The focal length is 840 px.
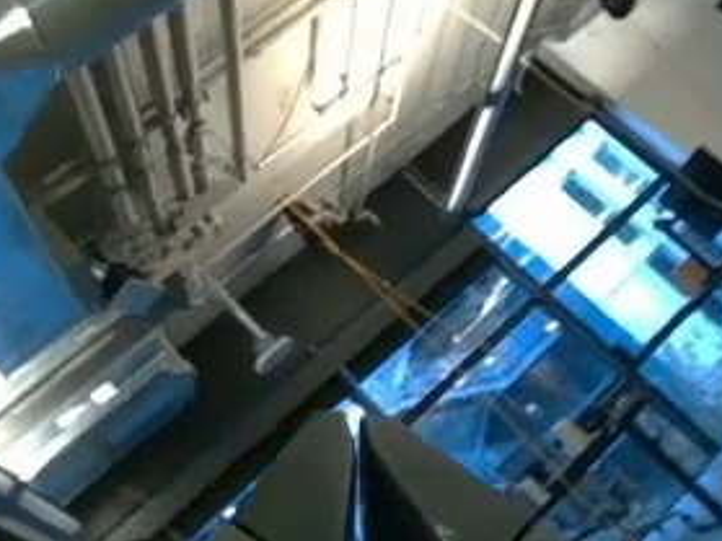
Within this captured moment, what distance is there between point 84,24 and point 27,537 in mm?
2734

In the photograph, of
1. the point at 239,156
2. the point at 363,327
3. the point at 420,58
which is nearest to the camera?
the point at 239,156

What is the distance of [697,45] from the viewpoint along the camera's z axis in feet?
15.511

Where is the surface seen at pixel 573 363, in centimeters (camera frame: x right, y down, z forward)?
(121.1, 53.9, 496.6)

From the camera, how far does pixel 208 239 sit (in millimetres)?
4243

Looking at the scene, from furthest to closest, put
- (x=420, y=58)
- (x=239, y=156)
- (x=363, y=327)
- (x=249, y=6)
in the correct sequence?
(x=363, y=327) > (x=420, y=58) > (x=239, y=156) > (x=249, y=6)

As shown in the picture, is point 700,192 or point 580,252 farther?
point 580,252

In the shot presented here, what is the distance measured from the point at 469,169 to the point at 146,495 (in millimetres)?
2755

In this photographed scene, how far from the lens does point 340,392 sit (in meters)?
5.078

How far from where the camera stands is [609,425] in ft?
15.765

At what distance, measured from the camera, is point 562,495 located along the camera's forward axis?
4.737 m

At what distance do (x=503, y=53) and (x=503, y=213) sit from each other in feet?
3.376

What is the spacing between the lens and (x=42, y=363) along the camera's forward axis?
12.324ft

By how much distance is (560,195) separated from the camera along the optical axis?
17.265 feet

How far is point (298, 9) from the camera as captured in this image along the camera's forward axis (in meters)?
3.612

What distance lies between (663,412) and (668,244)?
3.099 feet

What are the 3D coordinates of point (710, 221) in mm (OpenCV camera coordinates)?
(1725, -241, 4352)

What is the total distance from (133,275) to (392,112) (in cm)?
183.0

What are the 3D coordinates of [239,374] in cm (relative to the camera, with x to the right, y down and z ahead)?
(-74.8, 63.2, 511.4)

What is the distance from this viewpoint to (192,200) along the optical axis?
4062 mm

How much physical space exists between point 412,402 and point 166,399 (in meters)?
1.433

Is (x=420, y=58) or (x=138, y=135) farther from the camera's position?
(x=420, y=58)
